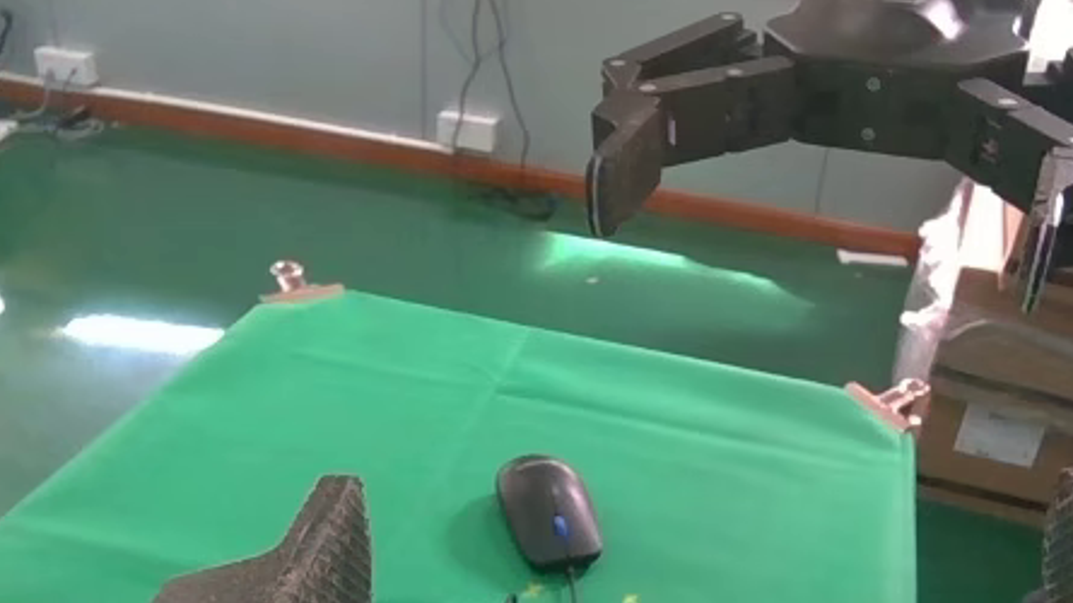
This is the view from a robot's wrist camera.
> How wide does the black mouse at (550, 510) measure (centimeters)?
Approximately 5.5 centimeters
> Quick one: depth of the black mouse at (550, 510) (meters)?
Approximately 0.689 meters
